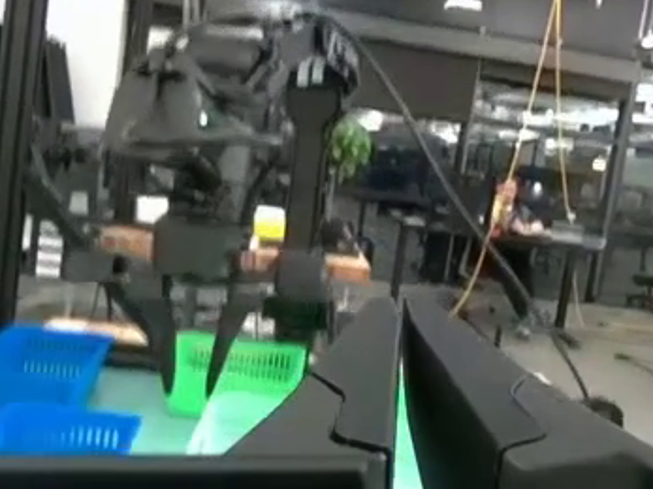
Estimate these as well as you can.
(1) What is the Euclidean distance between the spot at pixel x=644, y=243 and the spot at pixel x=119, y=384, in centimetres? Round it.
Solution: 480 centimetres
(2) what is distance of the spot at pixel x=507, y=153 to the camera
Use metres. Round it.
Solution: 4.63 metres
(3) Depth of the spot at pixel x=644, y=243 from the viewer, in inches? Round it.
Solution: 184 inches
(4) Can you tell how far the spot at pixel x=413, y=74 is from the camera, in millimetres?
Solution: 4591 millimetres
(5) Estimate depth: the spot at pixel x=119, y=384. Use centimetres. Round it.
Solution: 72 centimetres
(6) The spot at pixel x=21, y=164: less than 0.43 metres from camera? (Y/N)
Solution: N
